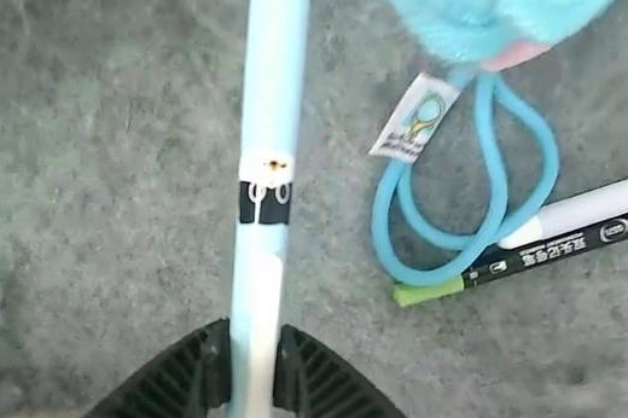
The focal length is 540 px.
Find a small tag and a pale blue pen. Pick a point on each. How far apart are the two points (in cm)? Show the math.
Small tag: pixel (413, 118), depth ~ 19.2 cm
Pale blue pen: pixel (269, 146), depth ~ 11.4 cm
Gap in the image plane ~ 5.4 cm
Depth gap = 19.2 - 11.4 = 7.8 cm
Distance = sqrt(gap in the image plane**2 + depth gap**2) = sqrt(5.4**2 + 7.8**2) = 9.5 cm
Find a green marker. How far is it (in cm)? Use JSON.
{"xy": [447, 289], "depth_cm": 21.6}
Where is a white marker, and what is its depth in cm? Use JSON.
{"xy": [604, 201], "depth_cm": 21.4}
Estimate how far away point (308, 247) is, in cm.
21.2
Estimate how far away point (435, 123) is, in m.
0.199
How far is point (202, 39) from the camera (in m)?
0.188
